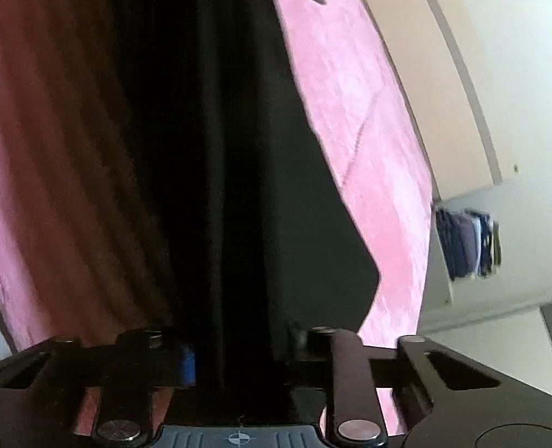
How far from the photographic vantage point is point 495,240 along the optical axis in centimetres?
144.6

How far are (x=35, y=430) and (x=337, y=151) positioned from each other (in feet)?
1.538

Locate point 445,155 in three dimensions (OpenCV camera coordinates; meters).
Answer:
(0.648, -0.250, 1.440)

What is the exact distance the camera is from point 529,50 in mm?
1207

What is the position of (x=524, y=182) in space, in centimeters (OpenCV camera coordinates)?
(98.2, -15.0, 138.0)

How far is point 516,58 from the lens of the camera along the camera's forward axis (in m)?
1.238

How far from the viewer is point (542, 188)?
135.8 cm

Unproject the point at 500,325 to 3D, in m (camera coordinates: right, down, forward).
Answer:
(1.020, 0.458, 1.602)

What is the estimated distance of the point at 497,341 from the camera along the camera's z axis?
1.555 m

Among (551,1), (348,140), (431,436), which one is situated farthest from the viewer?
(551,1)

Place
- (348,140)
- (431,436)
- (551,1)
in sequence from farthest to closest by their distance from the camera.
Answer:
(551,1)
(348,140)
(431,436)

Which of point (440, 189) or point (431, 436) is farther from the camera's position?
point (440, 189)

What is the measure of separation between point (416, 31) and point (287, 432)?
1551 millimetres

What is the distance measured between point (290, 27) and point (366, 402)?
0.500 m

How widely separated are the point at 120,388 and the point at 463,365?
68 millimetres

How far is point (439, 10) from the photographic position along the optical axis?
1.266 metres

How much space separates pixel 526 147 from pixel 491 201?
25.8cm

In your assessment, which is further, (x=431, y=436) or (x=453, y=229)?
(x=453, y=229)

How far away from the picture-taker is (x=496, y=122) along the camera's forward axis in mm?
1339

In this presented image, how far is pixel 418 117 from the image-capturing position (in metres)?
1.422

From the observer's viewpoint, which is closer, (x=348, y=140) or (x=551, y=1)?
(x=348, y=140)

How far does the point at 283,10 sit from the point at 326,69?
0.120 meters

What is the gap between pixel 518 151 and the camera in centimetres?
135.2
